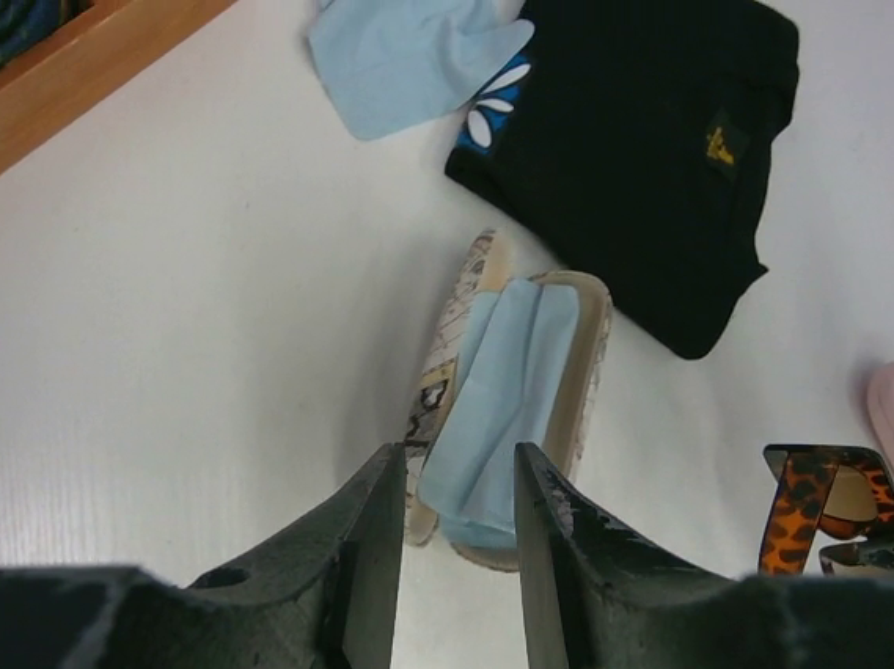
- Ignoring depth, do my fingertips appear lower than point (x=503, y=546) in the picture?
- No
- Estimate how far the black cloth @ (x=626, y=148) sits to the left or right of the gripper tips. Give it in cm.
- Right by 10.3 cm
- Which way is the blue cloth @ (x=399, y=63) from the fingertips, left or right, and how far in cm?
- Left by 3.2 cm
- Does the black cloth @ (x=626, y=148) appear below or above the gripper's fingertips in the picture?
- Above
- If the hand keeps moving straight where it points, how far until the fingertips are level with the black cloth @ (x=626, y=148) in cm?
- About 26.6 cm
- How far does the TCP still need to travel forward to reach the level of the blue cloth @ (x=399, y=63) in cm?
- About 26.9 cm
